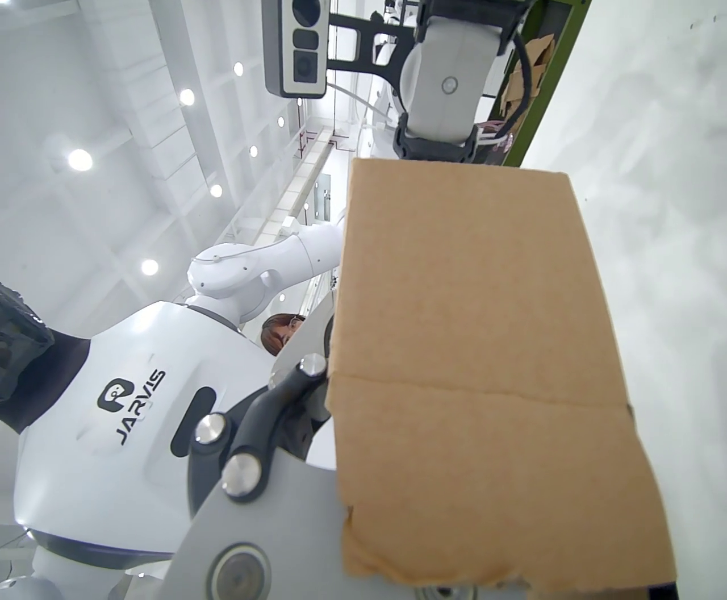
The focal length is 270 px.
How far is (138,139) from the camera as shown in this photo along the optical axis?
148.36 inches

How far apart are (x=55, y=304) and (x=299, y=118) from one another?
20.352ft

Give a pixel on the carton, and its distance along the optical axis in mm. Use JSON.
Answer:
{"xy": [477, 353], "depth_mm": 66}

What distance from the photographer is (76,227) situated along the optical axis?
3.33 metres

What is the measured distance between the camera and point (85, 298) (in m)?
3.49

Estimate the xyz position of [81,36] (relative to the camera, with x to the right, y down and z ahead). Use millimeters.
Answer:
(-3273, -3074, 2855)

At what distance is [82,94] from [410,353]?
5.16 m

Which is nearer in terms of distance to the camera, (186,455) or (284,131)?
(186,455)

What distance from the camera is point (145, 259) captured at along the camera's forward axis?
402.4cm

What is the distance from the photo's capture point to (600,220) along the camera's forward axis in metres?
0.27

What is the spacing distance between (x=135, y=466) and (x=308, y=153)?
7.26 m

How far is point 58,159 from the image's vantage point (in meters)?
3.05

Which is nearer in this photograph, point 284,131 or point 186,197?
point 186,197

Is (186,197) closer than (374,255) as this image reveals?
No

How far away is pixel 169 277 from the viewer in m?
4.40

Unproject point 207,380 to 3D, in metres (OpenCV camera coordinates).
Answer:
(-0.162, 0.105, 0.301)

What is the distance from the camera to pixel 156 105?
148.85 inches

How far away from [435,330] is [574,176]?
0.39 metres
